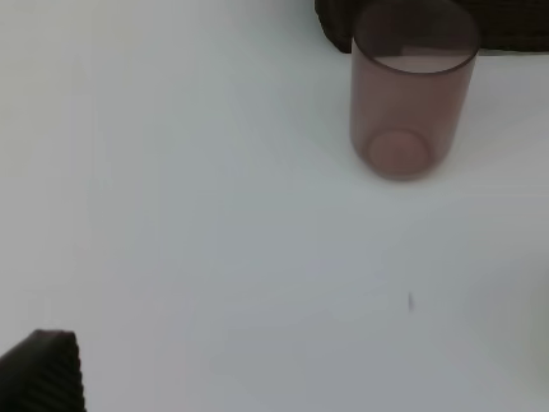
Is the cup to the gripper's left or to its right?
right
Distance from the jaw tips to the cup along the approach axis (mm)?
280 millimetres
